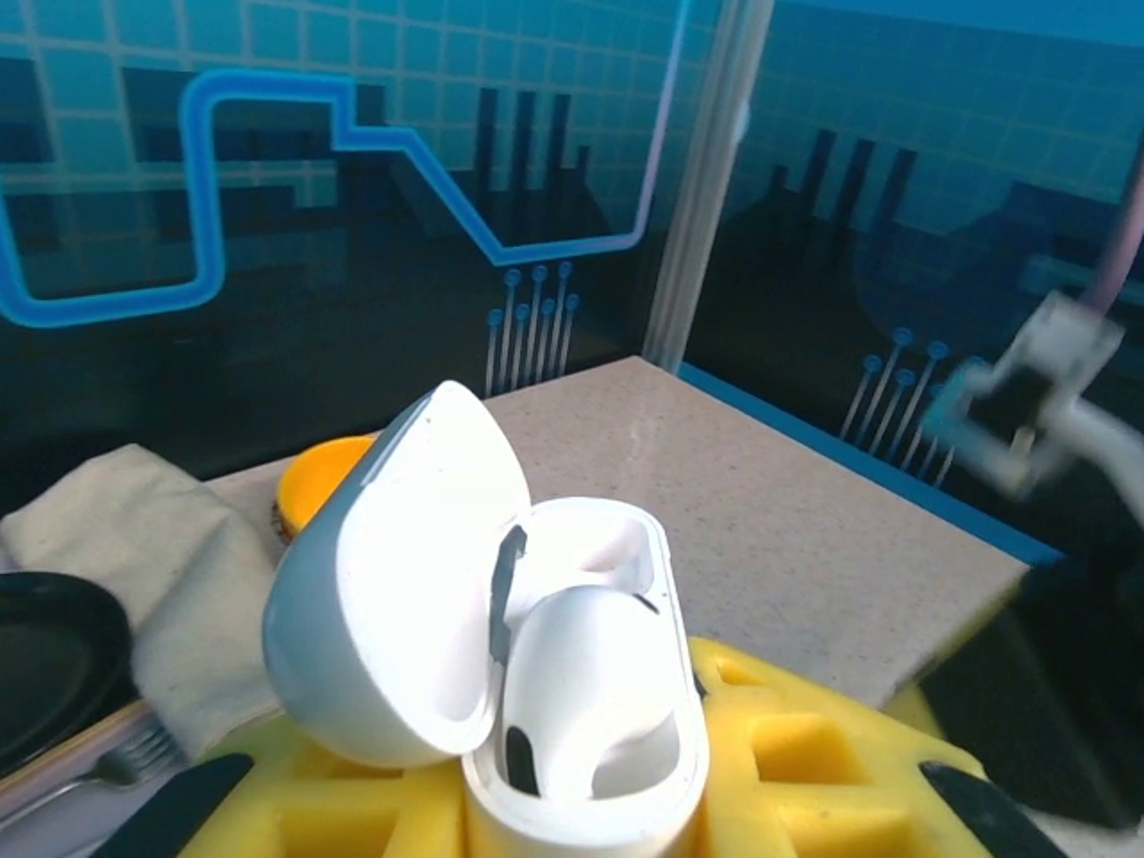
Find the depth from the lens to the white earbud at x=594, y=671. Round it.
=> Maybe 6 centimeters.
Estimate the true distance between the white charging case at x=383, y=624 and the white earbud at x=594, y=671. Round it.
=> Straight line: 2 centimeters.
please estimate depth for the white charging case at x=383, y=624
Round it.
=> Somewhere near 6 centimeters.
